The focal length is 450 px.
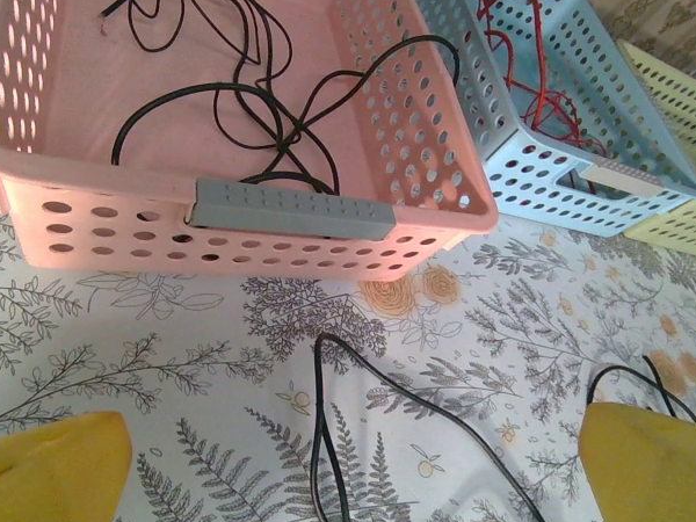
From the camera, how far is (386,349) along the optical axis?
253mm

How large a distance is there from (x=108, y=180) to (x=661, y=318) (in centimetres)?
44.6

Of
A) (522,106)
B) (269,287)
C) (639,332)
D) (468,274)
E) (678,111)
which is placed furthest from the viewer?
(678,111)

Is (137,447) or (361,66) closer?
(137,447)

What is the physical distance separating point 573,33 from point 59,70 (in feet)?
1.63

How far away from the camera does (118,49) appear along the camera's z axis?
0.27m

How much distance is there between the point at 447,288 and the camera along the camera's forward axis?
0.30 m

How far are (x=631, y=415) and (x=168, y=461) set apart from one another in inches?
6.56

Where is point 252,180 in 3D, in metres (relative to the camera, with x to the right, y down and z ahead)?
(-0.055, -0.046, 0.259)

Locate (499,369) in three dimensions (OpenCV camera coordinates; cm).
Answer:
(9.5, 6.8, 28.3)

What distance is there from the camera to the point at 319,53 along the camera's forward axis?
1.171 ft

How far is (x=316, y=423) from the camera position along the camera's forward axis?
0.701 feet

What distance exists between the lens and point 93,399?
17.9cm

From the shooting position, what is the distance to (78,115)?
0.769 ft

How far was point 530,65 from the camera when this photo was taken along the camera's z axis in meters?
0.53

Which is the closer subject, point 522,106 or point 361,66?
point 361,66

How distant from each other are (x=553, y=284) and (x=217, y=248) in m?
0.27
